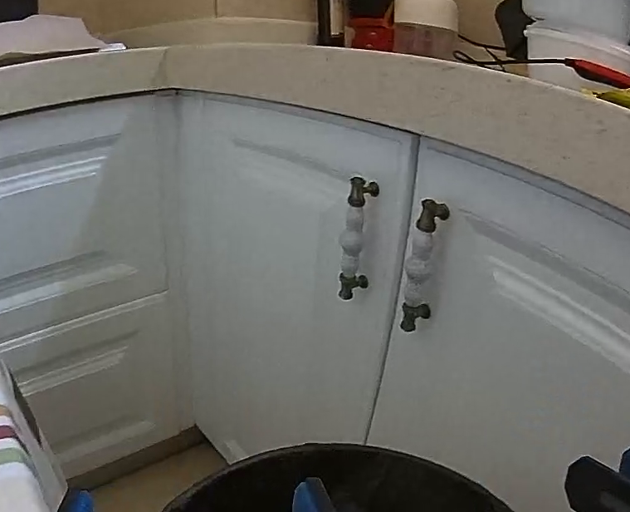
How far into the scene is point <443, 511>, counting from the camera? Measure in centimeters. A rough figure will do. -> 32
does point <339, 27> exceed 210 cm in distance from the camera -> No
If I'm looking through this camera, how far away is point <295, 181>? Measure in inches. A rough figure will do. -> 22
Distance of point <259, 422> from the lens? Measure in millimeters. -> 735
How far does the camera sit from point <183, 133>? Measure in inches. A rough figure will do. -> 27
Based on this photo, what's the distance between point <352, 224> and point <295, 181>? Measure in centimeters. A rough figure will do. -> 12
